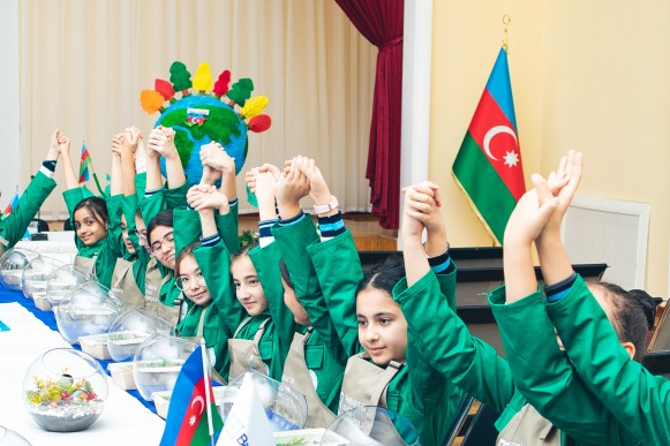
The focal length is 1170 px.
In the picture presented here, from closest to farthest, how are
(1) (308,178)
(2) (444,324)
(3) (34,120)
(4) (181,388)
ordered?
(4) (181,388), (2) (444,324), (1) (308,178), (3) (34,120)

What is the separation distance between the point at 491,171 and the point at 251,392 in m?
5.71

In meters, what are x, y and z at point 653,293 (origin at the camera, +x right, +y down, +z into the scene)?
(1.79, 0.40, 6.69)

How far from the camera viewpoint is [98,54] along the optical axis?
30.6 feet

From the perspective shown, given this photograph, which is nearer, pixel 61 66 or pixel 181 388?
pixel 181 388

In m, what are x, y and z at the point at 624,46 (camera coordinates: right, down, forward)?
(1.65, -1.00, 6.90)

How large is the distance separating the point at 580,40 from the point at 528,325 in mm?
5320

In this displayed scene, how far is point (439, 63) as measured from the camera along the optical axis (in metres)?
7.59

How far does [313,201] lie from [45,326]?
1.65m

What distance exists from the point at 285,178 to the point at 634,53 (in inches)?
155

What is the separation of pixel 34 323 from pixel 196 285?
75cm

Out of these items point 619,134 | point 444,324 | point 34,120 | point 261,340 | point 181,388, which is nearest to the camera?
point 181,388

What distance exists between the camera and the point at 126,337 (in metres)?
3.79

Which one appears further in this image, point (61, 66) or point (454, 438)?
point (61, 66)

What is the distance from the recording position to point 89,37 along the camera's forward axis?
30.6 ft

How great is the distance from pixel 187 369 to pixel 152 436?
786 mm

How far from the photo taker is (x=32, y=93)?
9.17m

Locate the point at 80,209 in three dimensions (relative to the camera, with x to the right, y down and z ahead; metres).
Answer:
(-1.37, -0.07, 6.27)

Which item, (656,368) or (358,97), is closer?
(656,368)

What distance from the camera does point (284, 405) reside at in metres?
2.76

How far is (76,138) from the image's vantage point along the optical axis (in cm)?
927

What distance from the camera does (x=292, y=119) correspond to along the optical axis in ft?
32.5

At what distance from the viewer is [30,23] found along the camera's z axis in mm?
9143
